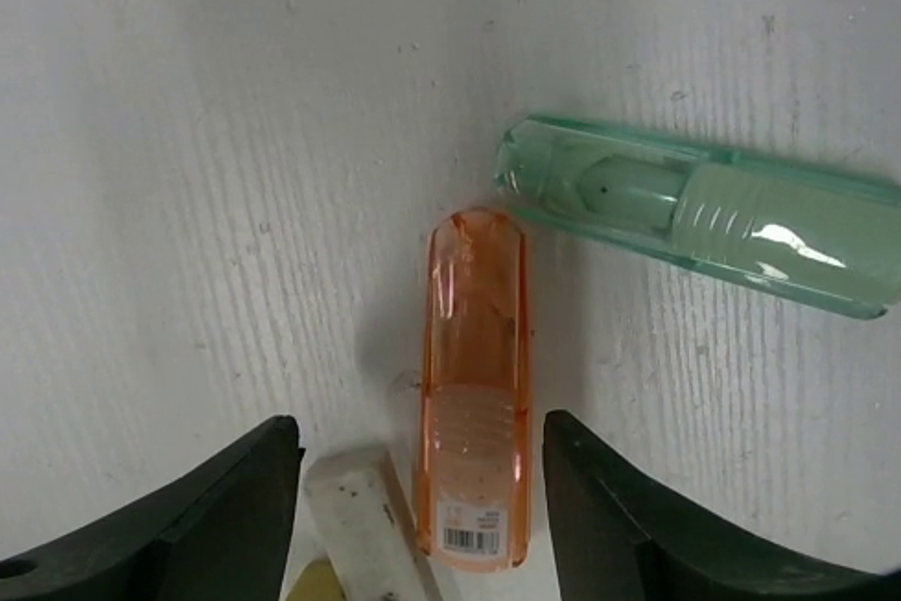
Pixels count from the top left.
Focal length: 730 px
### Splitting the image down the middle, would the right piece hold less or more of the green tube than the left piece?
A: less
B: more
B

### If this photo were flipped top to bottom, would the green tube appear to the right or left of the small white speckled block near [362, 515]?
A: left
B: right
B

